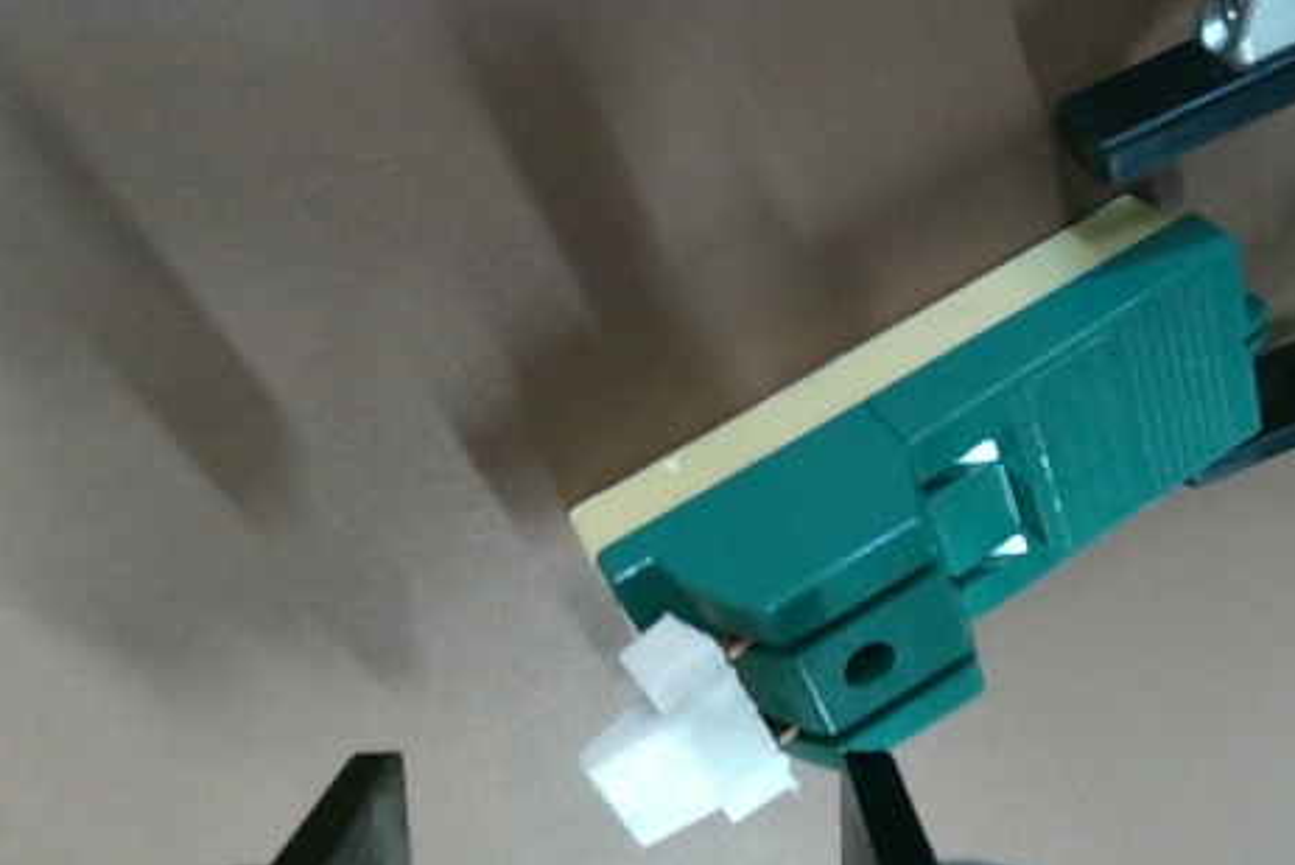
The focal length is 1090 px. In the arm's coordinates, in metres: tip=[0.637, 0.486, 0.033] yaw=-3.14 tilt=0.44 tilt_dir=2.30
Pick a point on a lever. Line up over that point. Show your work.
Lever: at (686, 751)
Spot straight below the gripper: (626, 821)
Offset right in the picture: about 0.009 m
Offset up in the picture: about 0.012 m
Picture right, in the arm's axes = (cos(yaw), sin(yaw)) = (cos(-3.14), sin(-3.14)) = (-1.000, -0.002)
Picture up, in the arm's axes = (-sin(yaw), cos(yaw)) = (0.002, -1.000)
Move = offset right * picture right + offset up * picture up = 0.009 * (-1.000, -0.002) + 0.012 * (0.002, -1.000) = (-0.009, -0.012) m
New position = tip + move = (0.637, 0.486) + (-0.009, -0.012) = (0.628, 0.474) m
Length of the move = sqrt((-0.009)^2 + (-0.012)^2) = 0.015 m
Already lined up (within 0.02 m)? 0.015 < 0.02, so yes
